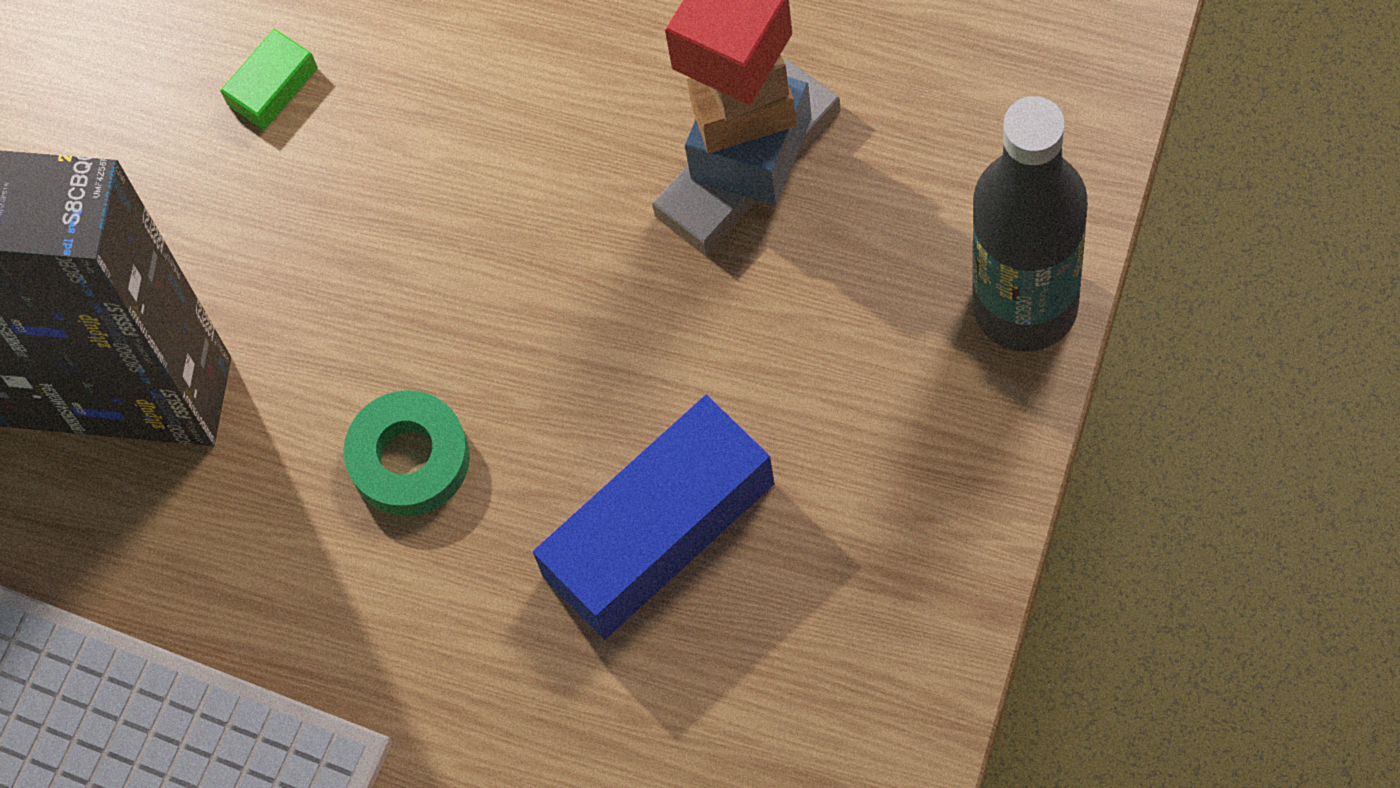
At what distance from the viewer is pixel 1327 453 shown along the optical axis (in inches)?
102.09

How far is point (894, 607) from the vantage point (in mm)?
1748

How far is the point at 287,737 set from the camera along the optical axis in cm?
173.0

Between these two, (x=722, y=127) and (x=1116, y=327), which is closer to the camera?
(x=722, y=127)

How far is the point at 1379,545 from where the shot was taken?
256.2 cm

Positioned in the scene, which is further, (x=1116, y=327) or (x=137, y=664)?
(x=1116, y=327)

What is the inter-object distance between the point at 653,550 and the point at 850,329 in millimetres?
185

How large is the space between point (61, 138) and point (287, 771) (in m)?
0.422

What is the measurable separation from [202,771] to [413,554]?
0.167 metres

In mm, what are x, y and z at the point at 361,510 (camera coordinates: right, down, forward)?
(-190, 65, 1792)

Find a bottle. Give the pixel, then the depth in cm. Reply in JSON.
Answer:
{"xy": [1029, 233], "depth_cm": 165.6}

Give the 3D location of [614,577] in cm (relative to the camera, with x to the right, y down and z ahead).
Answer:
(-4.6, 9.9, 171.8)

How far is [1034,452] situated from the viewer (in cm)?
177.4

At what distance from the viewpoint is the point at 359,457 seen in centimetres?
178.4

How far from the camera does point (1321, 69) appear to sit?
8.913 ft

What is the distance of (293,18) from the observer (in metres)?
1.909

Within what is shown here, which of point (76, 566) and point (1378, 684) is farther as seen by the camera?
point (1378, 684)

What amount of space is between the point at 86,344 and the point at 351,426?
0.174 meters

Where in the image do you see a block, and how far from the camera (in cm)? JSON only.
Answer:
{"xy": [655, 516], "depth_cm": 172.9}
